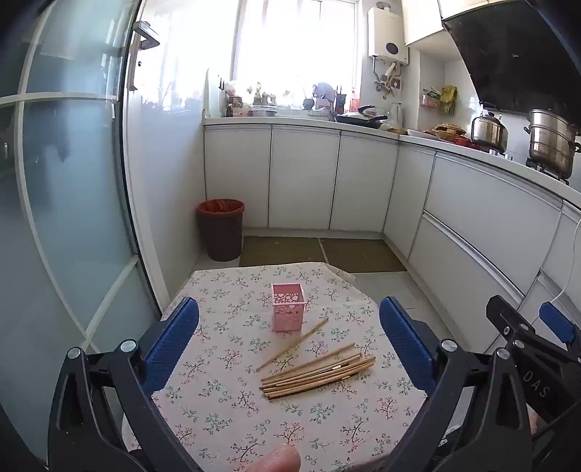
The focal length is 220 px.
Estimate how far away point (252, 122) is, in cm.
113.4
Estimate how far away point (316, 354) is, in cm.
46.5
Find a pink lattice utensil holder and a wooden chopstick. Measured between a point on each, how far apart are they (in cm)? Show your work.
Pink lattice utensil holder: pixel (289, 302), depth ≈ 49.0 cm
Wooden chopstick: pixel (293, 343), depth ≈ 49.3 cm
Difference in the image plane ≈ 10.7 cm
Depth difference = 49.3 − 49.0 = 0.3 cm
Distance = √(difference in the image plane² + depth difference²) = √(10.7² + 0.3²) = 10.7 cm
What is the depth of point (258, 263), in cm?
124.2
